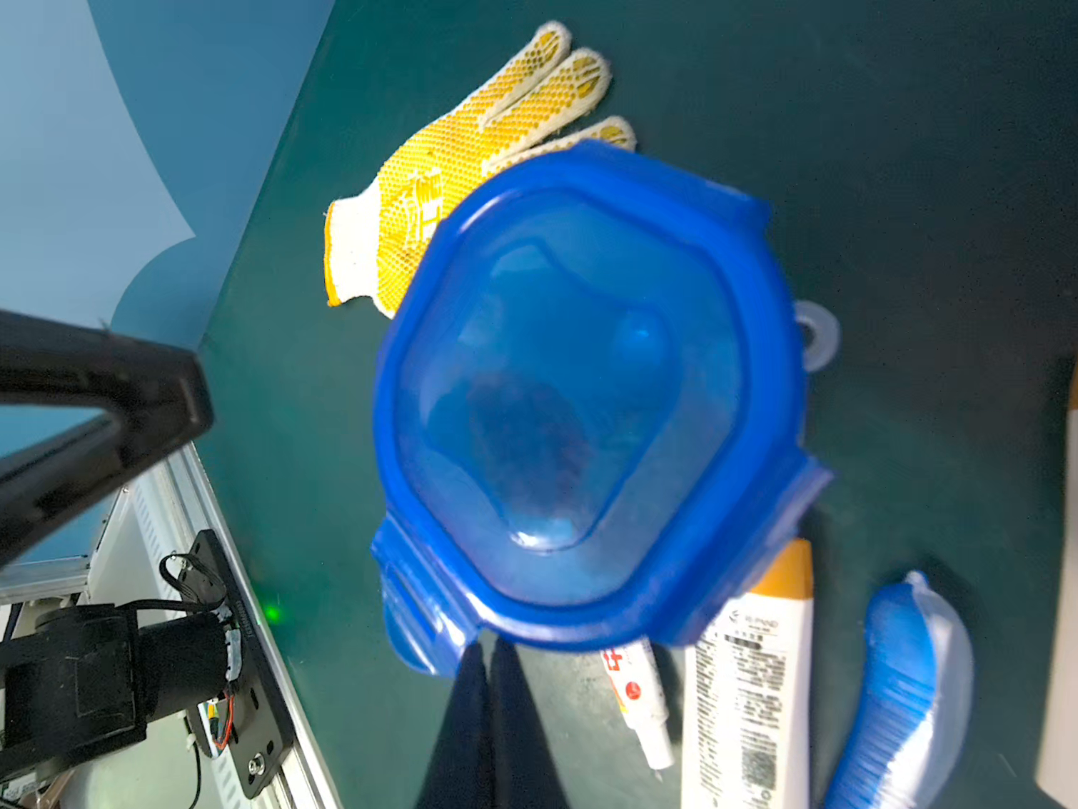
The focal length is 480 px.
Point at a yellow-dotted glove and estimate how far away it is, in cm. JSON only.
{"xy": [546, 87], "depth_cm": 26.7}
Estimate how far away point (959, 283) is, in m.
0.164
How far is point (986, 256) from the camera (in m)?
0.160
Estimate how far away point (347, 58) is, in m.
0.405
